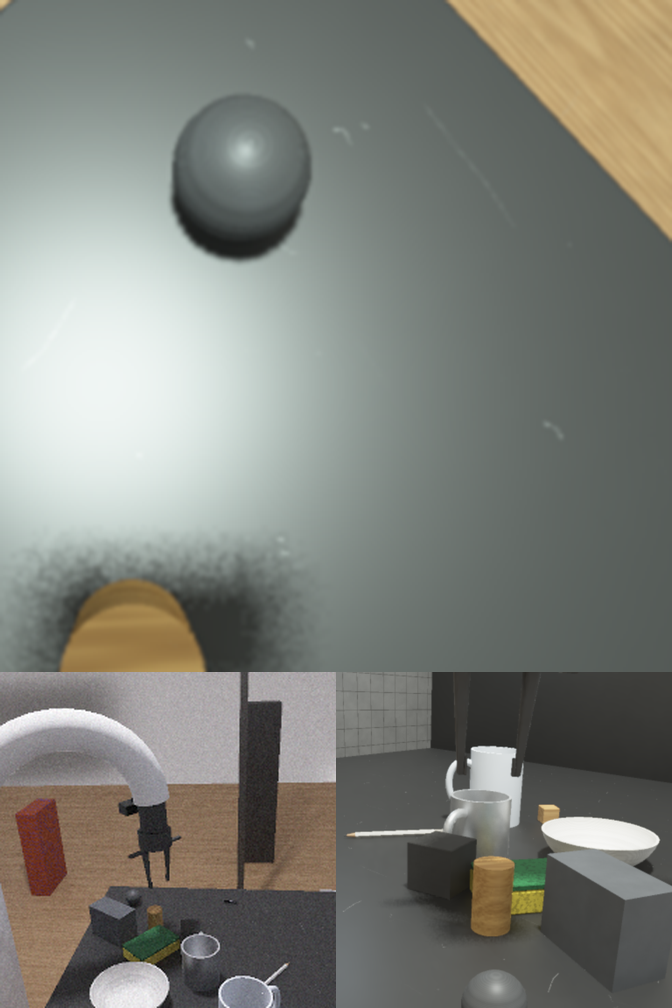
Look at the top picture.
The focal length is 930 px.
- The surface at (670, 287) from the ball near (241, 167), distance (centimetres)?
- Roughly 14.6 centimetres in a straight line.
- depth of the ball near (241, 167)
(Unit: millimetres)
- Depth: 253 millimetres.
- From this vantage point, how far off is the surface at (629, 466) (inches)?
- Looks like 12.0 inches.
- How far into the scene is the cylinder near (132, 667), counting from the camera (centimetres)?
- About 20.6 centimetres from the camera.
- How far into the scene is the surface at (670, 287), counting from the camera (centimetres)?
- Roughly 31.8 centimetres from the viewpoint.
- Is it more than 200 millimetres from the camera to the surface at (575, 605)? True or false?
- true
